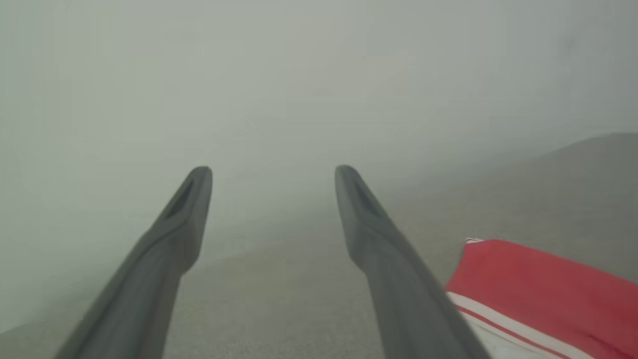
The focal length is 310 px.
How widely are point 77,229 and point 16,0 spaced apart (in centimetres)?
34.5

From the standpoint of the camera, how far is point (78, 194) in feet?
1.464

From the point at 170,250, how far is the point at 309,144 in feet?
1.547

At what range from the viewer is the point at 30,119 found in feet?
1.214

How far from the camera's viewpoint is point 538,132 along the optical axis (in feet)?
2.383

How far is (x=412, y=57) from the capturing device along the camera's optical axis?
1.710ft

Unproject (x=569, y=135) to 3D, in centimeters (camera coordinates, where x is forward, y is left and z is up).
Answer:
(76.4, -58.2, 10.3)

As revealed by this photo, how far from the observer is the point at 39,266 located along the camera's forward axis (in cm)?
49.0

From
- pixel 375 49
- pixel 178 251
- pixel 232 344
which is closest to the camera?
pixel 178 251

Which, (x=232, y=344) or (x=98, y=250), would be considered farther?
(x=98, y=250)

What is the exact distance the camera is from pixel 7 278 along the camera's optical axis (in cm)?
48.1

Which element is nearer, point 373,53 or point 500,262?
point 500,262

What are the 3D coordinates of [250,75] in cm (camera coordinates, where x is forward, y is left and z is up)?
(44.2, 10.2, 15.4)

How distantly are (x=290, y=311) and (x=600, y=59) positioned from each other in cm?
82.0

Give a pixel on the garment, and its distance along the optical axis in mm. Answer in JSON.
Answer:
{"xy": [565, 309], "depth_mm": 280}

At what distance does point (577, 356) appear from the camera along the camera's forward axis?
0.249 meters

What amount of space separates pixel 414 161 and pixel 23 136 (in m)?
0.654

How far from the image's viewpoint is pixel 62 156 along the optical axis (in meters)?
0.409
